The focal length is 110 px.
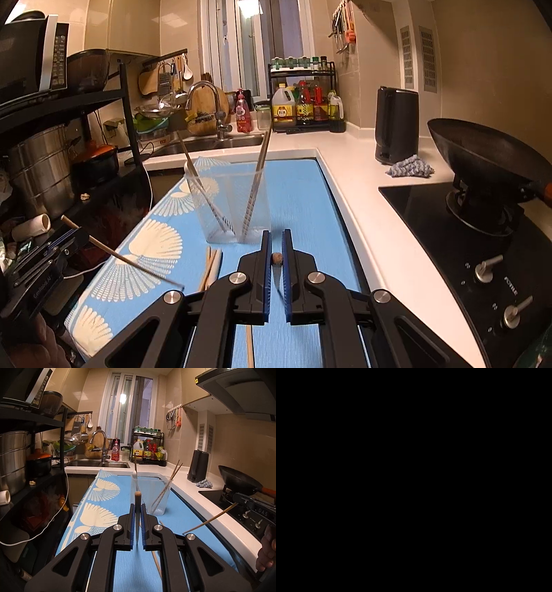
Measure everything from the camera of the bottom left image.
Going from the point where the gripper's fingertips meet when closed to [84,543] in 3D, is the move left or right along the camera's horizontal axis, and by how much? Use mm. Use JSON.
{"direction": "left", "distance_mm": 36}

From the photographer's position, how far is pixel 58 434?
1.003 metres

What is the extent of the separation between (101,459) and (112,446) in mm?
217

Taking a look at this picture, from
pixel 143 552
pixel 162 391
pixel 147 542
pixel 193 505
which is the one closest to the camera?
pixel 147 542

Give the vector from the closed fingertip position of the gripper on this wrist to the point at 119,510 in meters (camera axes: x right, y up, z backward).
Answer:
(-0.079, -0.089, -0.286)

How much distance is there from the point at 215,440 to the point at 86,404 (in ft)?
5.351

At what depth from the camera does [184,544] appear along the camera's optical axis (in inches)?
2.36

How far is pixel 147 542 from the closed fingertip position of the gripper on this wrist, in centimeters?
6.7

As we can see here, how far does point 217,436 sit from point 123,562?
1241 millimetres

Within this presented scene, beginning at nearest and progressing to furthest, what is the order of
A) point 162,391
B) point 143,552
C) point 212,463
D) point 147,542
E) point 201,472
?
point 147,542 < point 143,552 < point 201,472 < point 212,463 < point 162,391

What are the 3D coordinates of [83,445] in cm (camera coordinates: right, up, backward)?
(-69.9, 43.8, -118.2)

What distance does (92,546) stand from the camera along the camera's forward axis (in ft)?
0.198

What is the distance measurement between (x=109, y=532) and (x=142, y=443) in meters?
1.295

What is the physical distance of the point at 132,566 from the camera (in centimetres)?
19.1

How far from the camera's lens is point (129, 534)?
0.236ft

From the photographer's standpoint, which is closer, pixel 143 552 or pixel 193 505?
pixel 143 552

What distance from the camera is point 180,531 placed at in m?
0.322

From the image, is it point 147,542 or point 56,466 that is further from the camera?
point 56,466

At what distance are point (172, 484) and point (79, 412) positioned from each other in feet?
4.623

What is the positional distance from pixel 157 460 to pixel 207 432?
27.92 inches

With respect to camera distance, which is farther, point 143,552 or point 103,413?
point 103,413

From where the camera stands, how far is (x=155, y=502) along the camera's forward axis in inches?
15.54

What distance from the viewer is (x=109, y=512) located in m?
0.392

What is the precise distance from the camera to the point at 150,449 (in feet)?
4.033

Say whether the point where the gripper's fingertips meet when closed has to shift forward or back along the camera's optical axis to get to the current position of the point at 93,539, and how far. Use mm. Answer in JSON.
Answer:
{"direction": "back", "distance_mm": 64}

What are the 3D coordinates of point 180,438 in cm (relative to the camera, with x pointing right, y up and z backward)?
(41.9, 42.0, -94.1)

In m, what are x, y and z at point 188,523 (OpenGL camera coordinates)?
(0.200, -0.174, -0.362)
